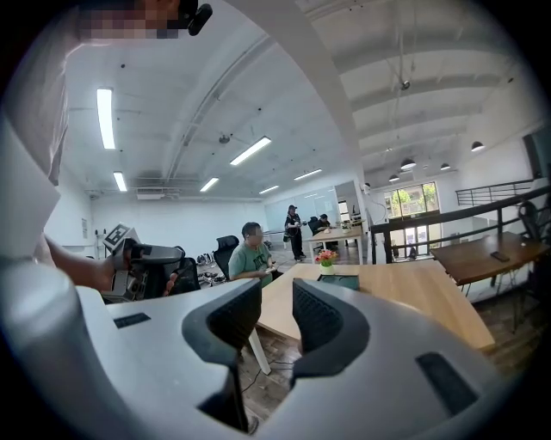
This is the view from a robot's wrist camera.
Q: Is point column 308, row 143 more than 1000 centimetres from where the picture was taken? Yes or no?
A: No
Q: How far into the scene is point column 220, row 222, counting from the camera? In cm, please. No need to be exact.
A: Point column 220, row 222 lies at roughly 565 centimetres from the camera.
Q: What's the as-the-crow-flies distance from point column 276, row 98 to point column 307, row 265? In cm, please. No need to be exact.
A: The distance of point column 276, row 98 from point column 307, row 265 is about 303 centimetres.
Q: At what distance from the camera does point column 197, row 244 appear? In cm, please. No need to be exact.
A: Point column 197, row 244 lies at roughly 476 centimetres from the camera.
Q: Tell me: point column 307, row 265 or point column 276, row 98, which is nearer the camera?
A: Between point column 307, row 265 and point column 276, row 98, the one that comes first in depth is point column 307, row 265.
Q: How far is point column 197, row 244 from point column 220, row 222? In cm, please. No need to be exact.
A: The distance separating point column 197, row 244 and point column 220, row 222 is roughly 143 centimetres.
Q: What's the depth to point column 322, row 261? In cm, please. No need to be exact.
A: The z-distance from the camera to point column 322, row 261 is 92 centimetres.
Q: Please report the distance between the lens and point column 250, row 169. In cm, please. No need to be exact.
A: The photo places point column 250, row 169 at a depth of 523 centimetres.
